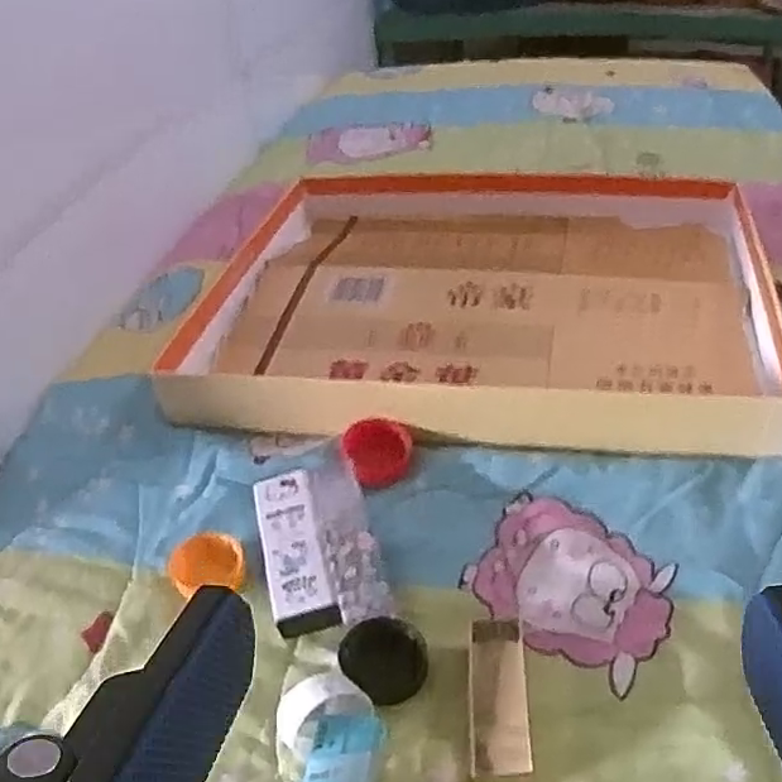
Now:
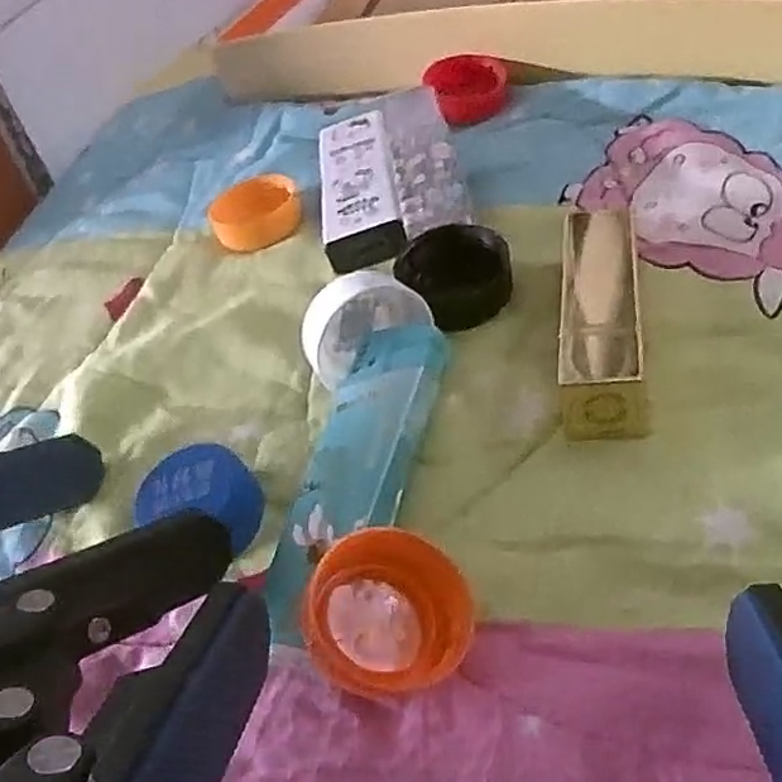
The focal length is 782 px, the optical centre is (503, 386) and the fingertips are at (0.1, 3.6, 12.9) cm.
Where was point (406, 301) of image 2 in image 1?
[353, 698]
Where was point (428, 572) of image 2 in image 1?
out of view
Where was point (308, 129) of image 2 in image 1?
[242, 475]
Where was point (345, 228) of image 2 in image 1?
[291, 606]
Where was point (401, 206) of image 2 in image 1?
[337, 597]
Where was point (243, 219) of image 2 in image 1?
[196, 572]
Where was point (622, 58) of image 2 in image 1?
[509, 432]
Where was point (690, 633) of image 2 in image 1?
out of view
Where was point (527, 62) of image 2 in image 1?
[429, 429]
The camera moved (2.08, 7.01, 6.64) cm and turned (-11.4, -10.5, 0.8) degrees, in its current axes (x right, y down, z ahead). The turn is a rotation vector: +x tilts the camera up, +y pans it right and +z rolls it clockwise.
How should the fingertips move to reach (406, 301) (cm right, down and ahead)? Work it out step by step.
Match in image 1: (353, 698)
Lens distortion: too large to triangulate
Depth by eye ~ 18.0 cm
Right of the camera = (x - centre x) * depth / focal length = (406 - 503) * 18.0 / 782 = -2.2 cm
Down from the camera = (y - centre y) * depth / focal length = (301 - 386) * 18.0 / 782 = -2.0 cm
From the fingertips = (right, down, depth) - fingertips = (-2.2, -2.0, 18.0) - (0.1, 3.6, 12.9) = (-2.3, -5.6, 5.1) cm
Between the fingers? no
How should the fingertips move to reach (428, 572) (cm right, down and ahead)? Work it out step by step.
Match in image 1: out of view, so can't triangulate
Depth by eye ~ 13.8 cm
Right of the camera = (x - centre x) * depth / focal length = (428 - 503) * 13.8 / 782 = -1.3 cm
Down from the camera = (y - centre y) * depth / focal length = (572 - 386) * 13.8 / 782 = 3.3 cm
From the fingertips = (right, down, depth) - fingertips = (-1.3, 3.3, 13.8) - (0.1, 3.6, 12.9) = (-1.4, -0.3, 0.9) cm
Between the fingers? maybe
